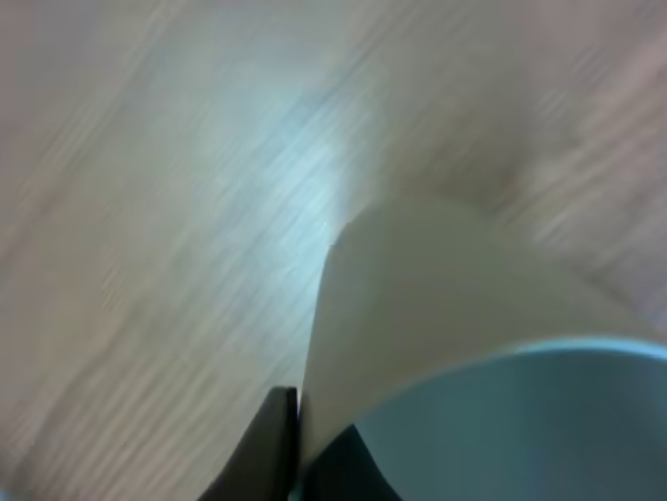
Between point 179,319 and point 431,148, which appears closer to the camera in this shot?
point 431,148

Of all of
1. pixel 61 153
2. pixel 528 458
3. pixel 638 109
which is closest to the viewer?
pixel 528 458

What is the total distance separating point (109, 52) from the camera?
250mm

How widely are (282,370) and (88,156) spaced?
0.179m

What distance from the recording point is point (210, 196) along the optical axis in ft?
0.863

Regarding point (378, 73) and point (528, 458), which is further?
point (378, 73)

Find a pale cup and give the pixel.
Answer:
(455,294)

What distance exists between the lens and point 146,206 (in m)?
0.267

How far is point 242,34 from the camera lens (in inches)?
9.59

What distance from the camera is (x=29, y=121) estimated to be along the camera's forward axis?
0.262 meters

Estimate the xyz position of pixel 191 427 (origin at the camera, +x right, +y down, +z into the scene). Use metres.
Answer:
(-0.096, 0.119, 0.296)

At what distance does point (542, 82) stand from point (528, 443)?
197 mm

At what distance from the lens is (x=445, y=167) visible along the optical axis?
251 mm

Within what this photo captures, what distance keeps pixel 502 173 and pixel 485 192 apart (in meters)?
0.013

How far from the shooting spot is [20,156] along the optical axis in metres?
0.267

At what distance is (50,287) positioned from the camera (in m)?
0.283

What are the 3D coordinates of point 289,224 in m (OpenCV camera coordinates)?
(-0.026, -0.015, 0.263)

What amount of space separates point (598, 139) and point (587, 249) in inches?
2.28
